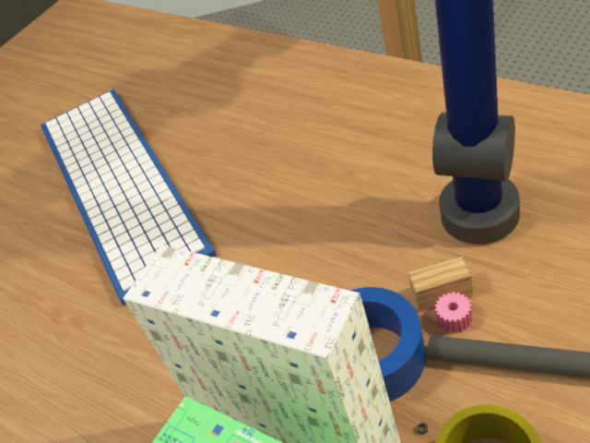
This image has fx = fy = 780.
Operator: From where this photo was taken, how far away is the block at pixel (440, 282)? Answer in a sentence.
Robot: The distance from the camera to the block at pixel (440, 282) is 828 mm.
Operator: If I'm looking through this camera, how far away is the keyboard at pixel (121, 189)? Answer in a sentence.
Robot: The keyboard at pixel (121, 189) appears at a camera distance of 1089 mm.
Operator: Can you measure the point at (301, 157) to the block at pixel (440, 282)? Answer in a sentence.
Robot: The vector from the point at (301, 157) to the block at pixel (440, 282) has a length of 320 mm.
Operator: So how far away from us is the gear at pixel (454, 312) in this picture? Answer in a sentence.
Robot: Along the camera's viewing axis, the gear at pixel (454, 312) is 817 mm out.
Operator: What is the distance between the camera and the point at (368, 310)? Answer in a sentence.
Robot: Relative to the camera, the point at (368, 310) sits at a depth of 832 mm.
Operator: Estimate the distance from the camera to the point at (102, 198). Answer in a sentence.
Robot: The camera is separated from the point at (102, 198) by 1080 mm.
